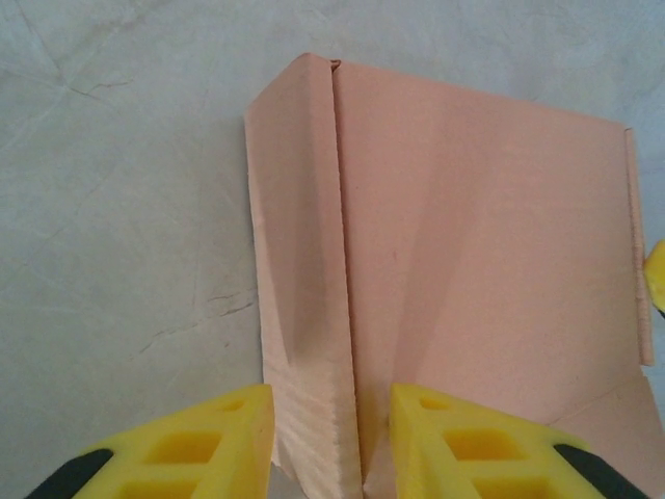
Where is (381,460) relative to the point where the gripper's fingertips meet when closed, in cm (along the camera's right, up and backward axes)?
(1.1, -1.0, 0.6)

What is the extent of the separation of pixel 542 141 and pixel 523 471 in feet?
0.339

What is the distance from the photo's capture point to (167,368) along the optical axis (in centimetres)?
10.5

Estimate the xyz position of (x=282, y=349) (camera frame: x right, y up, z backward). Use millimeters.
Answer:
(-11, -25, -103)

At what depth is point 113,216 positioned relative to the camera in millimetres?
100

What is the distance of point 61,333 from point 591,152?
172 millimetres

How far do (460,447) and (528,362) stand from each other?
6.0cm

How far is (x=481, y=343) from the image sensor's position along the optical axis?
0.353 ft

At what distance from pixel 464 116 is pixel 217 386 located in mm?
98

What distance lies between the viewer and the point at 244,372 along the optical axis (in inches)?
4.57

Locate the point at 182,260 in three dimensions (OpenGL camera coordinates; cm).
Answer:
(-3.8, -0.3, -10.9)

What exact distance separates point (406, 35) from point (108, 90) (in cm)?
11.3

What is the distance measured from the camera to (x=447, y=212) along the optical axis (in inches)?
4.02

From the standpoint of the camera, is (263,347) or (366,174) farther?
(263,347)

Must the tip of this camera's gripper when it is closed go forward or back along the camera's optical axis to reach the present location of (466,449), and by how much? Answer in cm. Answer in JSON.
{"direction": "back", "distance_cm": 2.2}

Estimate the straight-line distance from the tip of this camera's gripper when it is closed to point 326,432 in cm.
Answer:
0.7

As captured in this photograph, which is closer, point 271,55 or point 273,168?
point 273,168

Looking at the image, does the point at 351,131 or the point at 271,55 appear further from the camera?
the point at 271,55

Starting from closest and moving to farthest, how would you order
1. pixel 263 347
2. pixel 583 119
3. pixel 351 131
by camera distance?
pixel 351 131, pixel 263 347, pixel 583 119

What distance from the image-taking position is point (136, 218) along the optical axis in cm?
10.3

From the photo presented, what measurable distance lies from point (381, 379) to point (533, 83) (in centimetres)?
18.8

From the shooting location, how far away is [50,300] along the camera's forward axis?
92mm

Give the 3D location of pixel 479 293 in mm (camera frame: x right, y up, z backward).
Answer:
(41, -11, -108)

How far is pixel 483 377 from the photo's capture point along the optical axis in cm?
10.8

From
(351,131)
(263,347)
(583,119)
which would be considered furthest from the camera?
(583,119)

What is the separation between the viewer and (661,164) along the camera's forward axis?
29.1 cm

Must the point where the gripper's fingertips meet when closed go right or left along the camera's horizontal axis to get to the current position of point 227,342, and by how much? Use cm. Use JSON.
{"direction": "left", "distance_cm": 2.9}
